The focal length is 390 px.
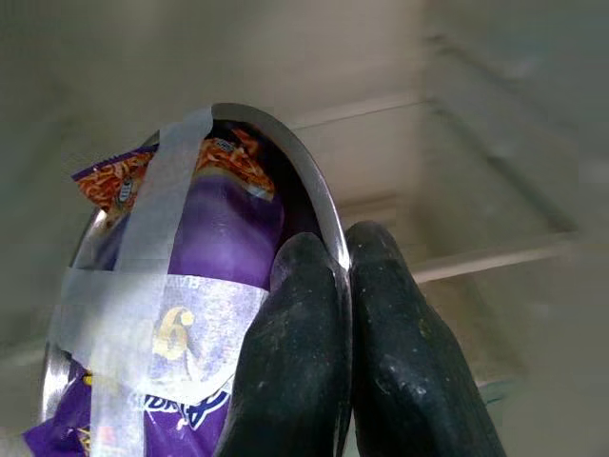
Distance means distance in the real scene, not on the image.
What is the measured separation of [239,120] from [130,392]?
0.091 meters

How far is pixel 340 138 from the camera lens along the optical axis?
41.0cm

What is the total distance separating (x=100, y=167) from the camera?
0.511 feet

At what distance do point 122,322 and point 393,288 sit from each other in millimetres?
87

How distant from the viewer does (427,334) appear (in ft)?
0.199

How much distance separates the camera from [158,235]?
0.120 meters

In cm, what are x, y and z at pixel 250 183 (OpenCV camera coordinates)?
(-1.7, -1.4, 12.7)

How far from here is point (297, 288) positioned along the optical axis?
6.8cm

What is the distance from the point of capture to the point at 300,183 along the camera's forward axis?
0.113 meters

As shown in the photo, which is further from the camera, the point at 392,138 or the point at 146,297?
the point at 392,138

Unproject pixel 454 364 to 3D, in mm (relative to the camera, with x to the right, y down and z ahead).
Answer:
(24, 22, 59)

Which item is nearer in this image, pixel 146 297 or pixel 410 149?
pixel 146 297

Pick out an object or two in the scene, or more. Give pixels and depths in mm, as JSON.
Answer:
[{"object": "purple snack packet", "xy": [205, 238], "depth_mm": 113}]

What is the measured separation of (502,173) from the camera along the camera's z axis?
11.98 inches

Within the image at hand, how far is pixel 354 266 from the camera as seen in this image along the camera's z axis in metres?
0.080

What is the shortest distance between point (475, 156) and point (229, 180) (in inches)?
11.19

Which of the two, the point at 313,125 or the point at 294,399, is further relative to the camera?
the point at 313,125
